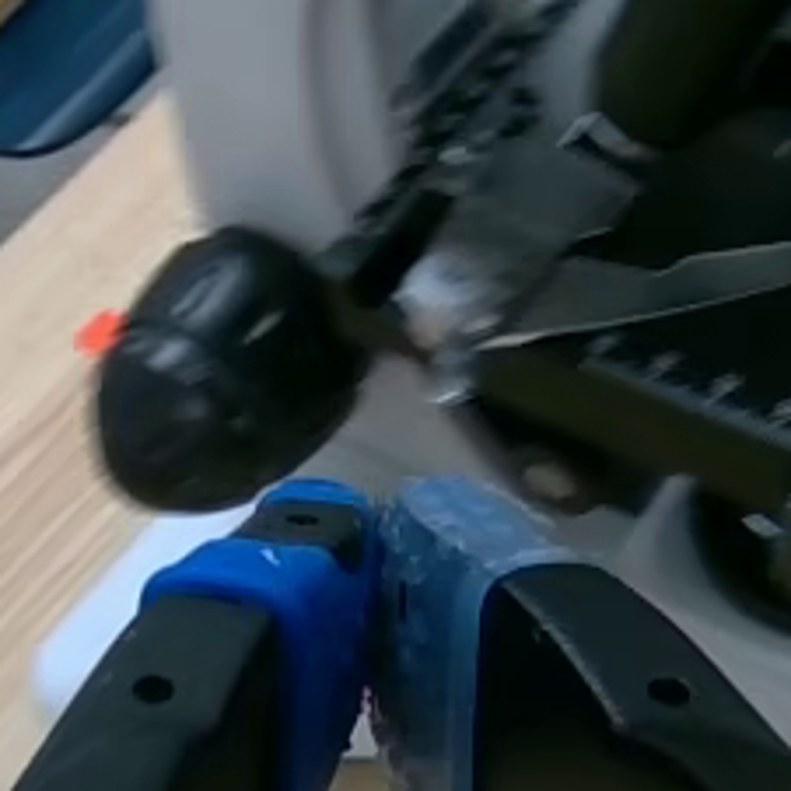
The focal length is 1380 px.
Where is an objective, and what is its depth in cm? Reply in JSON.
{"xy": [715, 26], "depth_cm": 19.4}
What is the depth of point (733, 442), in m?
0.201
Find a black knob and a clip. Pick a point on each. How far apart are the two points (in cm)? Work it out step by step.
Black knob: at (211, 369), depth ≈ 28.9 cm
Clip: at (663, 292), depth ≈ 21.5 cm
Gap across the image ≈ 7.3 cm
Depth gap = 28.9 − 21.5 = 7.4 cm
Total distance = √(gap across the image² + depth gap²) = √(7.3² + 7.4²) = 10.4 cm
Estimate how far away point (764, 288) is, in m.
0.211
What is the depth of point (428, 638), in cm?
12.1
